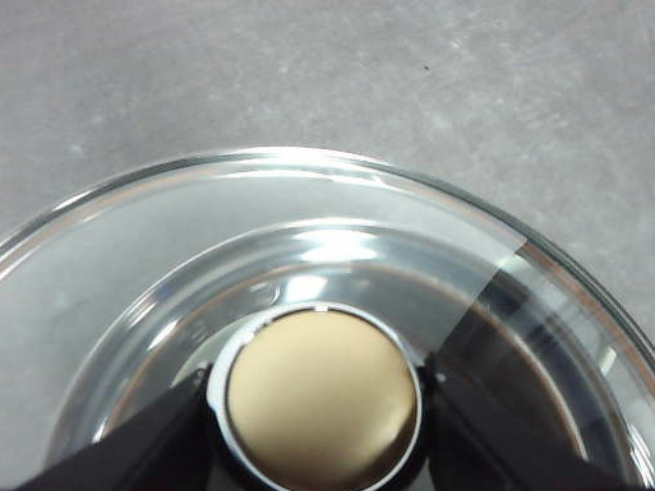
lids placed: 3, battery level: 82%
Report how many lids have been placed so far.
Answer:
3 lids
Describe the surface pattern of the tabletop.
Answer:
mottled grey with faint speckles
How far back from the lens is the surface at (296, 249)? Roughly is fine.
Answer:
0.20 metres
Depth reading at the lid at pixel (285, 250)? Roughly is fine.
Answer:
0.20 metres
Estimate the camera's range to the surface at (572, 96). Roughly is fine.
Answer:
0.49 metres
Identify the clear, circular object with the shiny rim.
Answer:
It is a round glass lid.
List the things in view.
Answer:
glass lid with a tan-topped knob, dark gripper fingers, grey surface
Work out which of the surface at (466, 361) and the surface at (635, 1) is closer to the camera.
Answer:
the surface at (466, 361)
